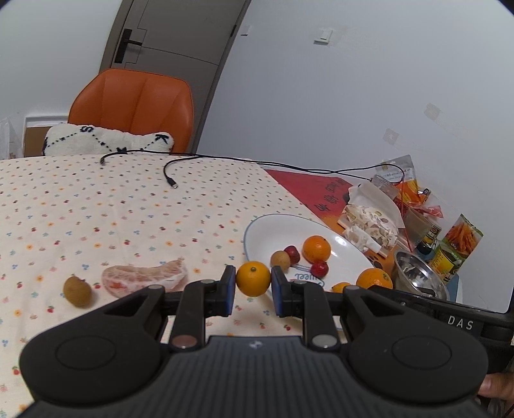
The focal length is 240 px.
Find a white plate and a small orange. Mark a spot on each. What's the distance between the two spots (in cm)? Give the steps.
White plate: at (268, 234), depth: about 32.8 cm
Small orange: at (316, 249), depth: about 32.3 cm
Difference across the image: about 7.0 cm
Depth difference = 32.8 - 32.3 = 0.5 cm
Straight-line distance = sqrt(difference across the image^2 + depth difference^2) = sqrt(7.0^2 + 0.5^2) = 7.0 cm
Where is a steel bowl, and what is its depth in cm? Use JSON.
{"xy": [413, 273], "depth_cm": 39.1}
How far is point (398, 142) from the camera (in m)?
0.753
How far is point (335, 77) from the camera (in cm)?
91.5
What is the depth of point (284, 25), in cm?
107.5
